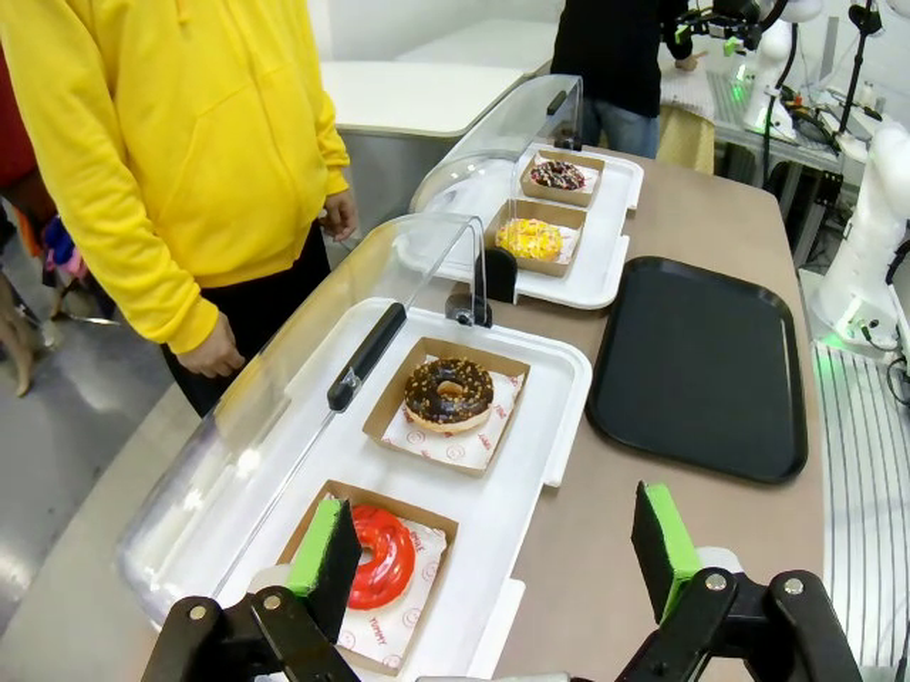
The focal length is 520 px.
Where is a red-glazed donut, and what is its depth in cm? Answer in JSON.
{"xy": [380, 578], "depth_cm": 38.4}
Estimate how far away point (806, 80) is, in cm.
165.4
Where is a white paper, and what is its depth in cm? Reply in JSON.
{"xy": [469, 448], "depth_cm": 50.7}
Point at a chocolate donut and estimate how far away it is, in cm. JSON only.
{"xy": [447, 391], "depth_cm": 52.9}
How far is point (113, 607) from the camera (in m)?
1.144
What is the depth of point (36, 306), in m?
2.146
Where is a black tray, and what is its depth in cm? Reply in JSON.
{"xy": [697, 387], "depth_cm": 55.9}
